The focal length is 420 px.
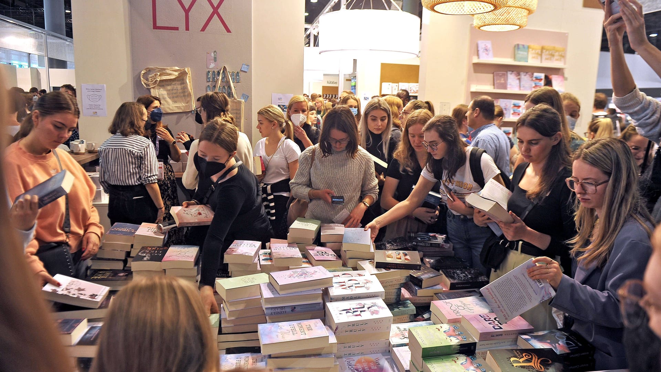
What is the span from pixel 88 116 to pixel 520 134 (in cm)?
506

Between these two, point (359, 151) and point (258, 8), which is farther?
point (258, 8)

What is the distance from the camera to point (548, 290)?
5.34ft

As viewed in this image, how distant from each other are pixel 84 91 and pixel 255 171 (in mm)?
2897

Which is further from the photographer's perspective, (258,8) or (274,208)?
(258,8)

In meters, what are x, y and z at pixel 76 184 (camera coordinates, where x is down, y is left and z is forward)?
(-0.01, 1.52, 2.53)

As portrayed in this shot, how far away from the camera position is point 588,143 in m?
1.81

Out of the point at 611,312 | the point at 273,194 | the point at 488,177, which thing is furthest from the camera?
the point at 273,194

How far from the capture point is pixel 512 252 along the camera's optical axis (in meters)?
2.19

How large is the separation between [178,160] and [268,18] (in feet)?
7.10

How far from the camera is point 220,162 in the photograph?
8.06 ft

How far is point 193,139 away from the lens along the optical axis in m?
5.33

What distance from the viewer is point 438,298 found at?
215cm

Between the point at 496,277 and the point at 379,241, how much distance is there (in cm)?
113

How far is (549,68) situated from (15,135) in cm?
787

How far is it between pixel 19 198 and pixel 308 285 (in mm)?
1309

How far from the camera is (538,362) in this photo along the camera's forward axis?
1559mm

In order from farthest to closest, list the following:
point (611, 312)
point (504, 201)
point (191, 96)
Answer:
point (191, 96)
point (504, 201)
point (611, 312)

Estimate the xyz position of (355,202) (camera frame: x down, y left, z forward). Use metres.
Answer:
(0.12, -0.18, 3.05)

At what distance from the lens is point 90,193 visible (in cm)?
269

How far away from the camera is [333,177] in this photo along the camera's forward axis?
3.01 m

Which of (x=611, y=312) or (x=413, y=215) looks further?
(x=413, y=215)

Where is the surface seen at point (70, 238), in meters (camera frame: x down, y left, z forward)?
(0.31, 1.50, 2.44)
